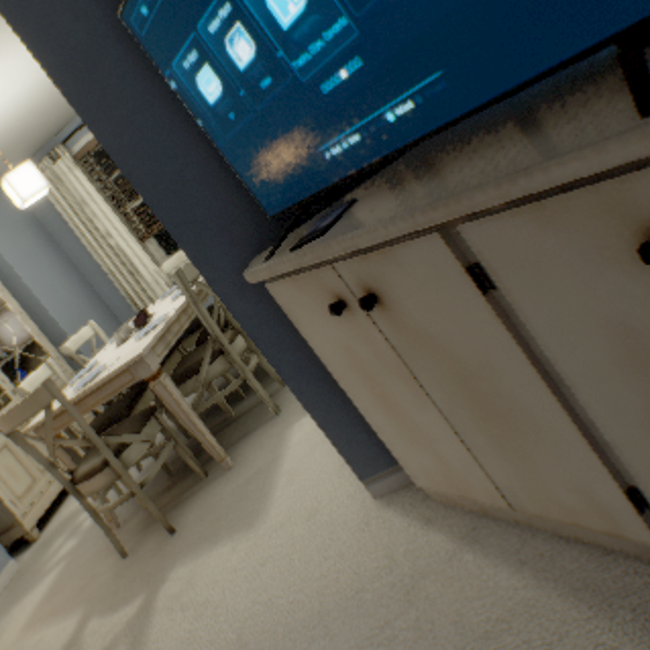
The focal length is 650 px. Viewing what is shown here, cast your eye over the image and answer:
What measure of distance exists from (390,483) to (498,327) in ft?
3.81

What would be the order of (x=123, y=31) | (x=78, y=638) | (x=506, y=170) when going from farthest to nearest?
(x=78, y=638) > (x=123, y=31) > (x=506, y=170)

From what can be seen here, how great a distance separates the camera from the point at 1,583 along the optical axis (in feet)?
13.0

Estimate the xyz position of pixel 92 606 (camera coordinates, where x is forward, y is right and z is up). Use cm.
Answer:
(301, -110, -131)

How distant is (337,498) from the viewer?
2539 mm

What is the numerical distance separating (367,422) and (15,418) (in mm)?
1660

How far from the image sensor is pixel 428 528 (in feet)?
6.84

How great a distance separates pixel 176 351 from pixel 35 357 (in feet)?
5.67

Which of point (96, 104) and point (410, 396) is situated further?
point (96, 104)

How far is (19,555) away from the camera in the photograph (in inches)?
172

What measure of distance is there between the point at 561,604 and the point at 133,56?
1814 mm

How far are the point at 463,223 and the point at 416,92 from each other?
10.4 inches

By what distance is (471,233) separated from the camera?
47.4 inches

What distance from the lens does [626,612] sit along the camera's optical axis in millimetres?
1502

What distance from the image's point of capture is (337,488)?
2601mm

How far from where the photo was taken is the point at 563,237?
108 cm

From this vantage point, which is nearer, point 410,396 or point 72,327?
point 410,396

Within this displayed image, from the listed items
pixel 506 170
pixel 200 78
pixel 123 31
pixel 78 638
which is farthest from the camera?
pixel 78 638

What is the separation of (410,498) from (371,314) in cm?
89

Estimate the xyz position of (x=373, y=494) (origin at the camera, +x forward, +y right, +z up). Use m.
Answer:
(2.38, 0.15, -0.58)

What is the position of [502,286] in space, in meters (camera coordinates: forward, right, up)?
(1.25, 0.31, 0.08)

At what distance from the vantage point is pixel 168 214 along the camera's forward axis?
2.05 m

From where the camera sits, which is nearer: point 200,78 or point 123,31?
point 200,78
